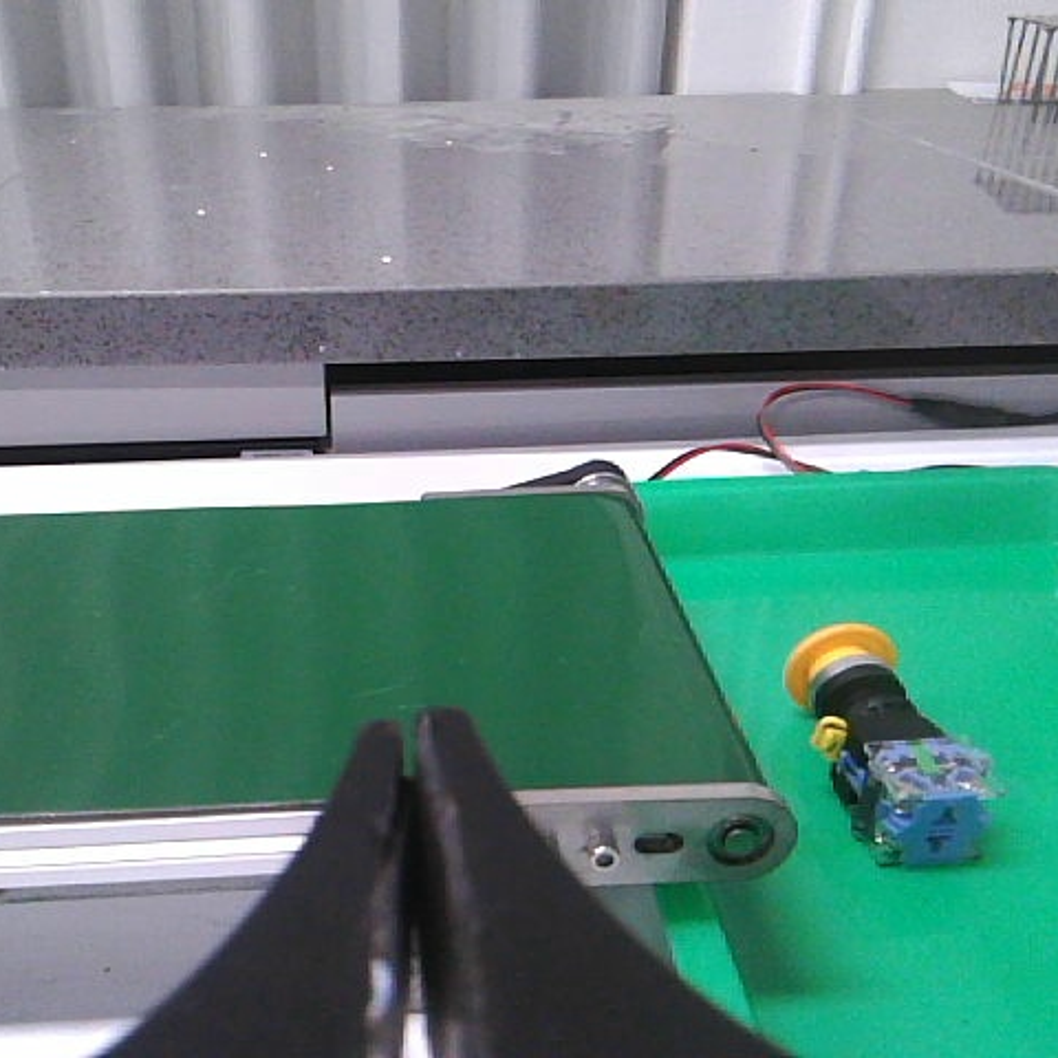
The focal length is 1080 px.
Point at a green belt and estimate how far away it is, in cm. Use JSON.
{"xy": [170, 664], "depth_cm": 30.9}
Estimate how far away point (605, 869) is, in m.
0.261
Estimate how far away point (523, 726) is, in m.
0.282
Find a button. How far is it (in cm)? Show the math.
Position in the image: (878, 739)
Edge pixels: (842, 625), (951, 863)
Span in pixels = sqrt((951 - 842)^2 + (863 - 625)^2) = 262 px
True span ≈ 8.1 cm
Distance from the camera = focal length * true span / span in pixels = 1080 * 8.1 / 262 = 33.4 cm
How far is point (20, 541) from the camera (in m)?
0.368
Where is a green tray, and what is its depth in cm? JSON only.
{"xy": [1028, 929], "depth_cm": 30.3}
